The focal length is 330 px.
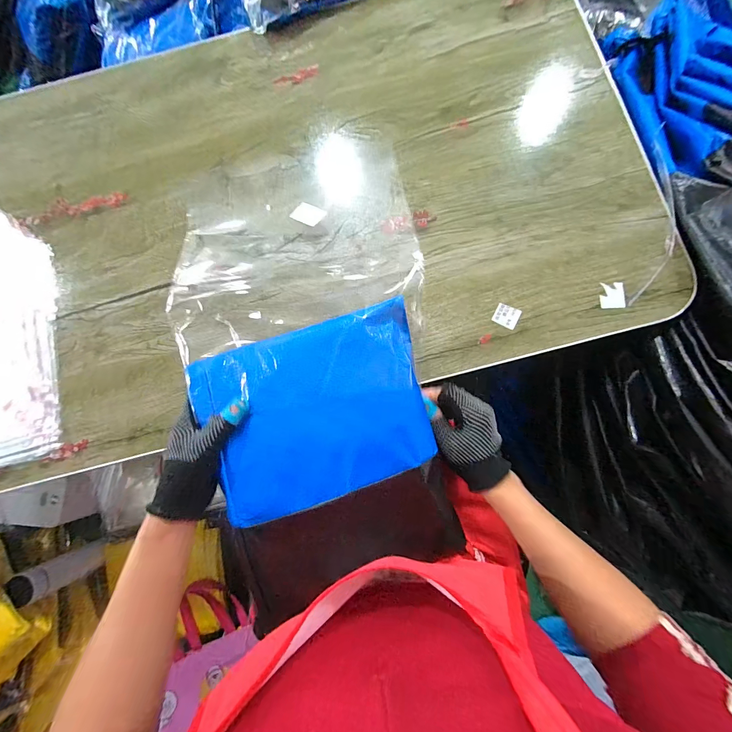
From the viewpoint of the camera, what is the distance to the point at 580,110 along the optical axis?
0.463 m

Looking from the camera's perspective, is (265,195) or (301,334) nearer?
(301,334)

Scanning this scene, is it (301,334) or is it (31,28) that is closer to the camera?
(301,334)

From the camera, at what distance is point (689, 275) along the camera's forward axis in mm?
419

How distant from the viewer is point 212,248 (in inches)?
16.96

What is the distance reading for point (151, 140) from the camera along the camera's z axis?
0.500 metres

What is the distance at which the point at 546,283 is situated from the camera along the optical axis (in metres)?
0.431

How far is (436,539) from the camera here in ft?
1.224

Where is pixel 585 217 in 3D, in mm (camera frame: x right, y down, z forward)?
(289, -195, 440)

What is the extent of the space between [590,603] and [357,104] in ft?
2.181

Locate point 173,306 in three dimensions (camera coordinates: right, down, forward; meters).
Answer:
(-0.223, -0.069, 0.387)

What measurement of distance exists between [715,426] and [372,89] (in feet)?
2.021

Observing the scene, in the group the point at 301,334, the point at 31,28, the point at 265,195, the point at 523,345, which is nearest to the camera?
the point at 301,334

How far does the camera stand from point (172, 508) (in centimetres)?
32.0

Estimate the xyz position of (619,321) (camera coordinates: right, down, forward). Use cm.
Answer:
(31.5, -5.6, 41.6)

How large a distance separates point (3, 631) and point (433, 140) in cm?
103.5

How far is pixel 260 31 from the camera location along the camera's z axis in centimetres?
50.1

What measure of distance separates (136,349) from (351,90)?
47.9 centimetres

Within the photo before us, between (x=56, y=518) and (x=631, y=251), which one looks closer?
(x=631, y=251)

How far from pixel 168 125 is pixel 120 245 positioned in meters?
0.203

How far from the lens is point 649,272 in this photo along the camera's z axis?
0.425 meters

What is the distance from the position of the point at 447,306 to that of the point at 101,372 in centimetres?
46.9

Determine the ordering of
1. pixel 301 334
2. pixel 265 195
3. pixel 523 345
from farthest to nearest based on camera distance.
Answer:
pixel 265 195, pixel 523 345, pixel 301 334
